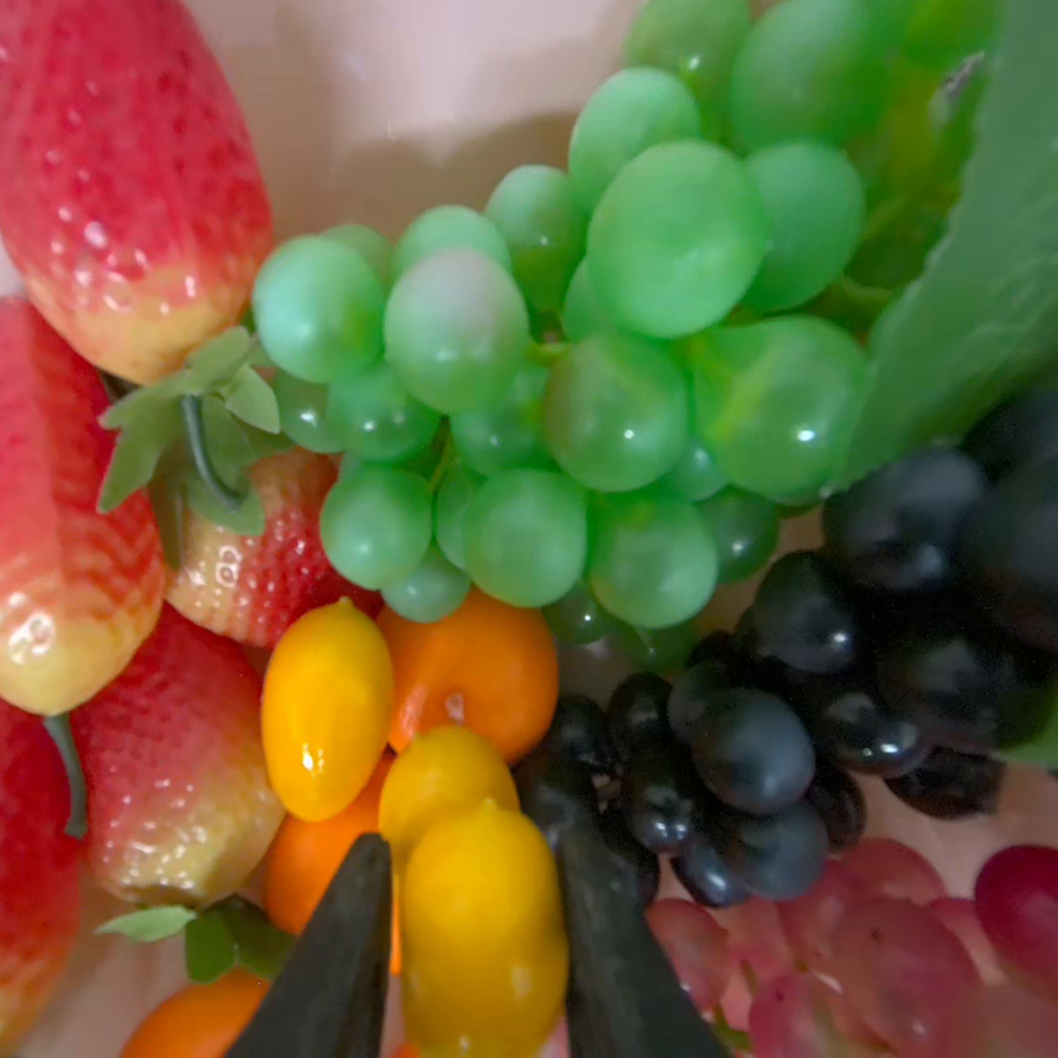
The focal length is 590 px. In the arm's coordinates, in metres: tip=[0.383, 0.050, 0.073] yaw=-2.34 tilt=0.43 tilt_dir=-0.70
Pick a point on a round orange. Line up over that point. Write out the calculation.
Round orange: pixel (482, 667)
Spot straight below the gripper: (469, 863)
Gap right in the picture ≈ 0.002 m
Gap up in the picture ≈ 0.023 m
Picture right, in the arm's axes = (cos(yaw), sin(yaw)) = (cos(-2.34), sin(-2.34)) = (-0.696, -0.718)
Picture up, in the arm's axes = (-sin(yaw), cos(yaw)) = (0.718, -0.696)
Move = gap right · picture right + gap up · picture up = 0.002 · (-0.696, -0.718) + 0.023 · (0.718, -0.696) = (0.015, -0.017) m
New position = tip + move = (0.383, 0.050) + (0.015, -0.017) = (0.398, 0.033) m
Distance to move = √(0.015² + (-0.017)²) = 0.023 m
Lined up before moving (within 0.02 m)? 0.023 ≥ 0.02, so no
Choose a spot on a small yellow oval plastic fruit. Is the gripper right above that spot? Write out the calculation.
Small yellow oval plastic fruit: pixel (482, 924)
Spot straight below the gripper: (469, 863)
Gap right in the picture ≈ 0.002 m
Gap up in the picture ≈ 0.004 m
Picture right, in the arm's axes = (cos(yaw), sin(yaw)) = (cos(-2.34), sin(-2.34)) = (-0.696, -0.718)
Picture up, in the arm's axes = (-sin(yaw), cos(yaw)) = (0.718, -0.696)
Move = gap right · picture right + gap up · picture up = 0.002 · (-0.696, -0.718) + 0.004 · (0.718, -0.696) = (0.001, -0.004) m
New position = tip + move = (0.383, 0.050) + (0.001, -0.004) = (0.384, 0.046) m
Distance to move = √(0.001² + (-0.004)²) = 0.004 m
Lined up (within 0.02 m)? 0.004 < 0.02, so yes
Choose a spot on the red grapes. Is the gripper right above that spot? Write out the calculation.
Red grapes: pixel (1003, 943)
Spot straight below the gripper: (469, 863)
Gap right in the picture ≈ 0.076 m
Gap up in the picture ≈ -0.005 m
Picture right, in the arm's axes = (cos(yaw), sin(yaw)) = (cos(-2.34), sin(-2.34)) = (-0.696, -0.718)
Picture up, in the arm's axes = (-sin(yaw), cos(yaw)) = (0.718, -0.696)
Move = gap right · picture right + gap up · picture up = 0.076 · (-0.696, -0.718) + (-0.005) · (0.718, -0.696) = (-0.056, -0.051) m
New position = tip + move = (0.383, 0.050) + (-0.056, -0.051) = (0.327, -0.001) m
Distance to move = √((-0.056)² + (-0.051)²) = 0.076 m
Lined up (within 0.02 m)? 0.076 ≥ 0.02, so no
